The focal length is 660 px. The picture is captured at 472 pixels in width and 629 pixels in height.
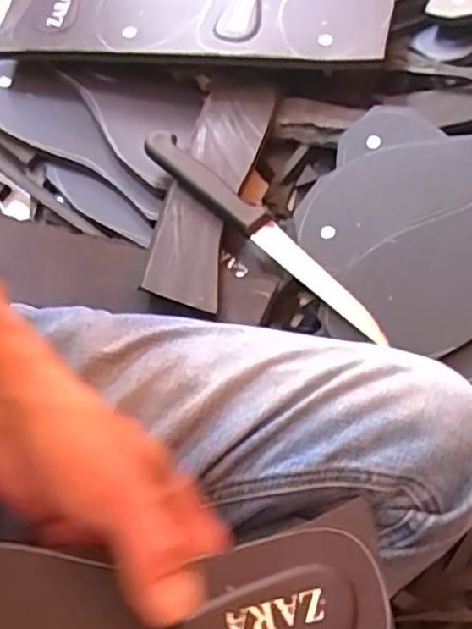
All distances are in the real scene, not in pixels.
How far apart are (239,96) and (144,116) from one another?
90mm

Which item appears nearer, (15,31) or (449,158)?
(449,158)

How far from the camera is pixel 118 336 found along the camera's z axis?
1.326 ft

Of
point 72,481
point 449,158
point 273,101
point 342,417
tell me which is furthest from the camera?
point 273,101

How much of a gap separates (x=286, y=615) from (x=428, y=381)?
144 mm

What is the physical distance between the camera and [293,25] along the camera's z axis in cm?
59.5

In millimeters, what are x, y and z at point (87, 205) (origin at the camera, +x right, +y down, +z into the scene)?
(-122, -94, 587)

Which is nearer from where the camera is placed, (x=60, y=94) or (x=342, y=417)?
(x=342, y=417)

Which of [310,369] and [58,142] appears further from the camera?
[58,142]

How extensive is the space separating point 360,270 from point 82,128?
0.953 ft

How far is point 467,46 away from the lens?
22.46 inches

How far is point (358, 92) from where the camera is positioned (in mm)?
622

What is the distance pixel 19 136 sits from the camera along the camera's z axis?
0.614 m

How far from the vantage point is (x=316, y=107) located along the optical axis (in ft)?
1.933

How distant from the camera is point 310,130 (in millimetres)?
583

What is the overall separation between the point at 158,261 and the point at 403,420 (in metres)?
0.247

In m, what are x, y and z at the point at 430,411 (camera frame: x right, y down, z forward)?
(0.106, 0.052, 0.342)

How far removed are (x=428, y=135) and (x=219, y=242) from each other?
194 mm

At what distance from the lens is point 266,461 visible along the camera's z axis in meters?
0.352

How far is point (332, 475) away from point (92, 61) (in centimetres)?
45.2

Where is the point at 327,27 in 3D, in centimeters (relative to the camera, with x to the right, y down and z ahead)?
(8.4, -25.7, 58.2)

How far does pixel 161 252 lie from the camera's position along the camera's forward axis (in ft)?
1.703

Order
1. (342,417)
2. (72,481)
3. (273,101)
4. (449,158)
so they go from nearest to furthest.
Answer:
(72,481), (342,417), (449,158), (273,101)
